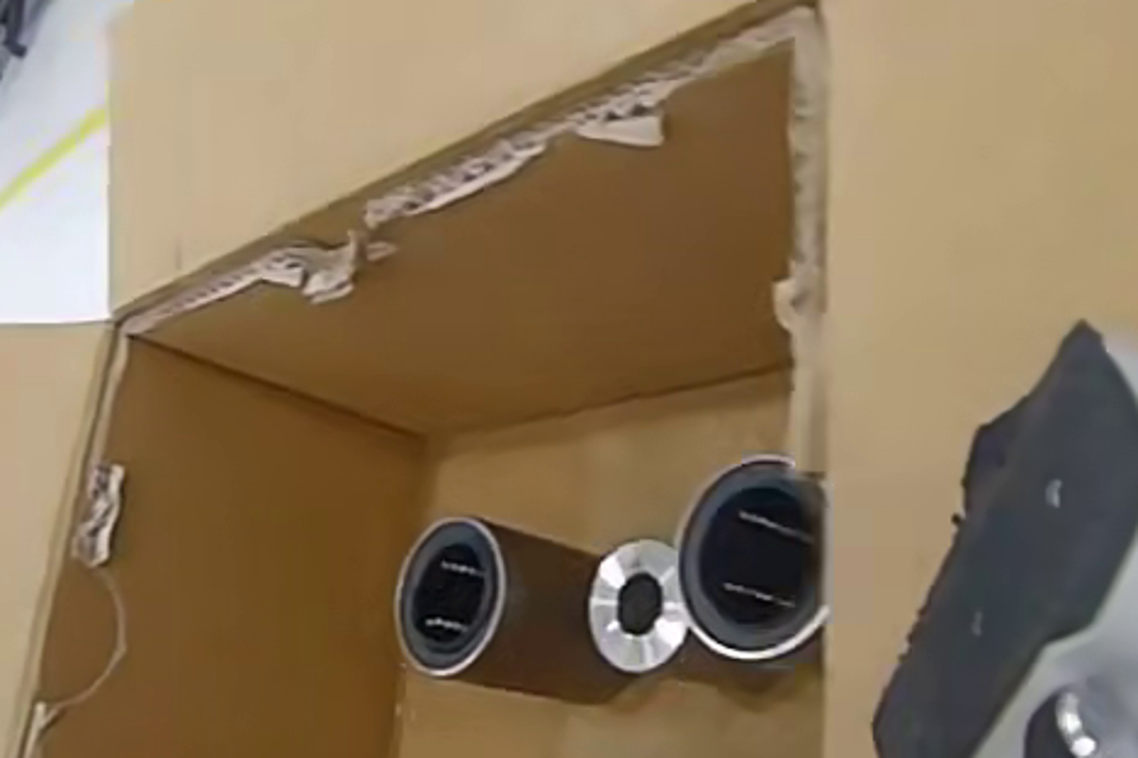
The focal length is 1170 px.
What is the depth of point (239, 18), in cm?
36.8
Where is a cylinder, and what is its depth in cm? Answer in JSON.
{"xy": [489, 601], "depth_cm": 34.9}
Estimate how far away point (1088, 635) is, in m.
0.075
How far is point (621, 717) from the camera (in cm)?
38.6
